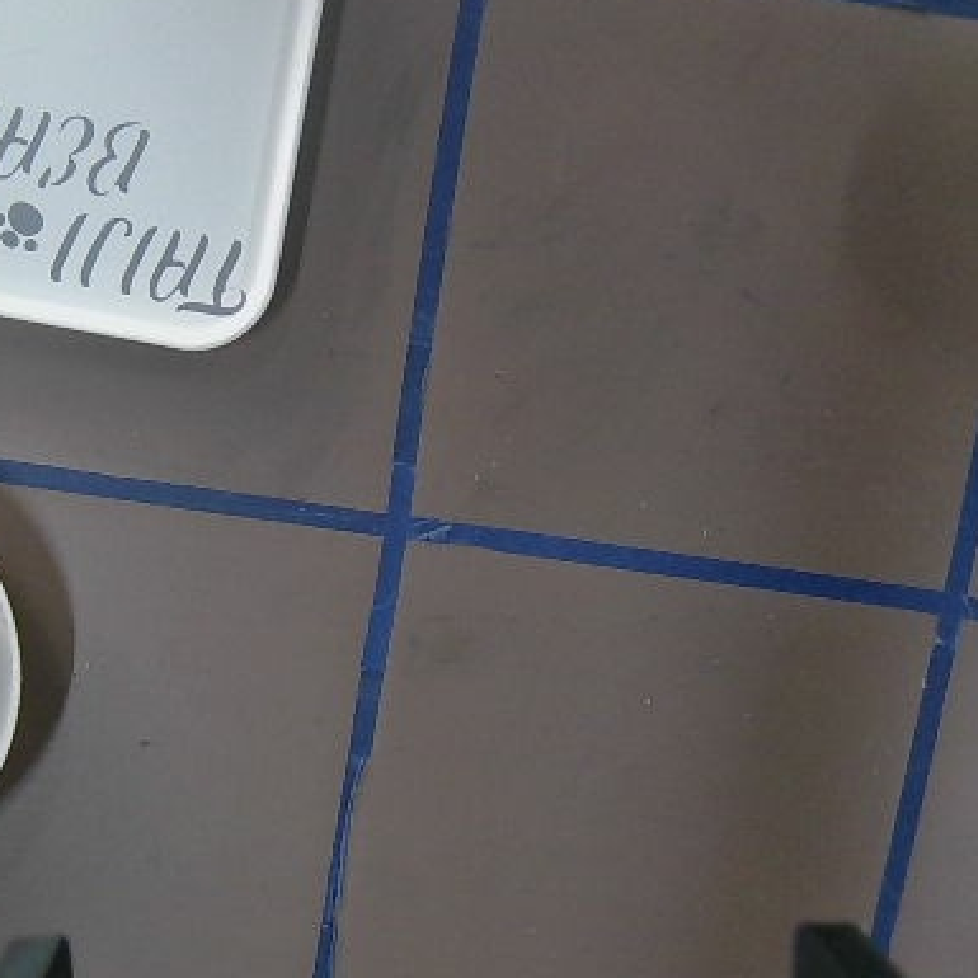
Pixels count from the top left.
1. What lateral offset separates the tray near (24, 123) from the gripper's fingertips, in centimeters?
left: 14.1 centimeters
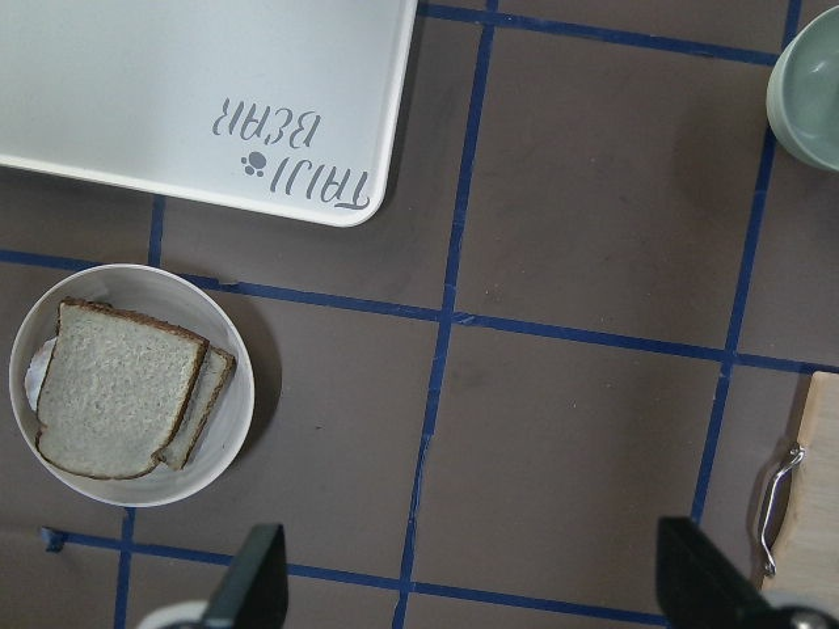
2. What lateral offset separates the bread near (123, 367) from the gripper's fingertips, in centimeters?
left: 24.7 centimeters
